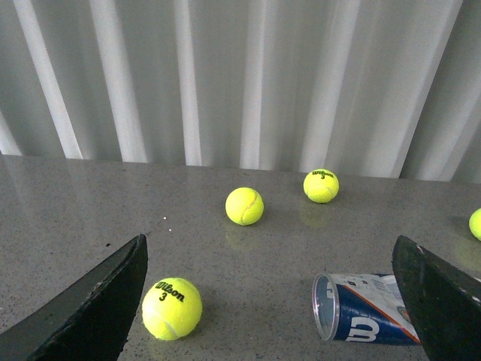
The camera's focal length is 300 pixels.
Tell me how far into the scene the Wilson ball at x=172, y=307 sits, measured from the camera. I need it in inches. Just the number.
12.5
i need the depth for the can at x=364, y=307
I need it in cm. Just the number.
30.8
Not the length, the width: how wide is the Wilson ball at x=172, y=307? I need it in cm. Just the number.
6.7
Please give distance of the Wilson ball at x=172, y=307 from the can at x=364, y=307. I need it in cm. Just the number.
20.1
